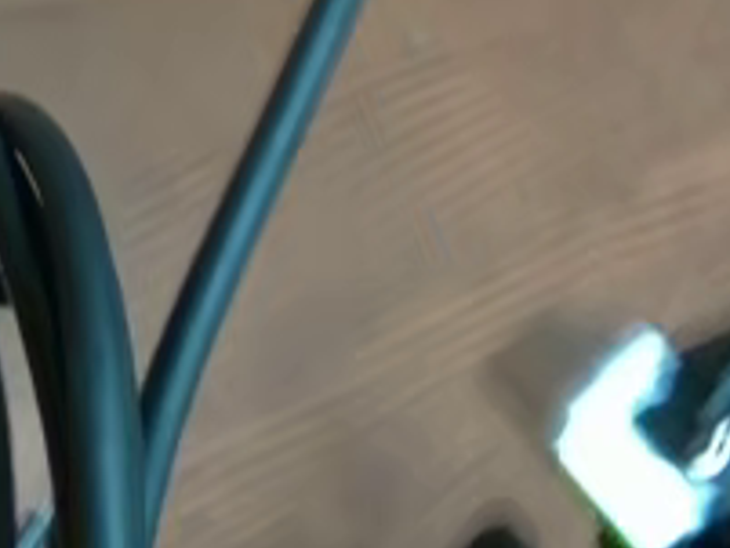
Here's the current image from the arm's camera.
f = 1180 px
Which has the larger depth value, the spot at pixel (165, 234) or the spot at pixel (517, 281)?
The spot at pixel (517, 281)

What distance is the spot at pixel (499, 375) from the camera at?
Around 63.8 centimeters

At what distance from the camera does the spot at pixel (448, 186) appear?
Around 66.0 centimeters

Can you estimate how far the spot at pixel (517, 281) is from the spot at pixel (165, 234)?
Around 21.6 centimeters

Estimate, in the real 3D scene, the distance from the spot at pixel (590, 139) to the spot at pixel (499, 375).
Around 18.4 centimeters

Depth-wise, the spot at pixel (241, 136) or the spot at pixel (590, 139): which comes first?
The spot at pixel (241, 136)

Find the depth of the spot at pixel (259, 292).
Around 56.0 centimeters

